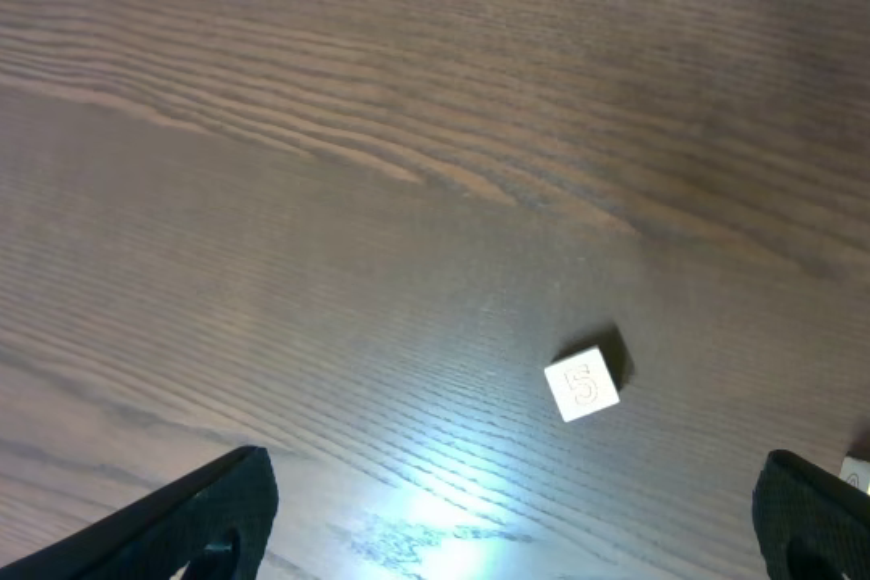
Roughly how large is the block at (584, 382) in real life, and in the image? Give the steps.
Actual span ≈ 3.1 cm
Opposite edges: (553, 395), (608, 373)
Span in pixels = √((608 − 553)² + (395 − 373)²) = 59 px
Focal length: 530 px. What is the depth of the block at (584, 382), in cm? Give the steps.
Distance from the camera = focal length × actual span ÷ span in pixels = 530 × 3.1 ÷ 59 = 27.8 cm
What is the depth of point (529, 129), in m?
0.316
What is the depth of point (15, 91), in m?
0.386
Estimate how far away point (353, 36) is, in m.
0.342
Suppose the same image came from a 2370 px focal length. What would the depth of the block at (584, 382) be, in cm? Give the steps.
Distance from the camera = focal length × actual span ÷ span in pixels = 2370 × 3.1 ÷ 59 = 124.5 cm
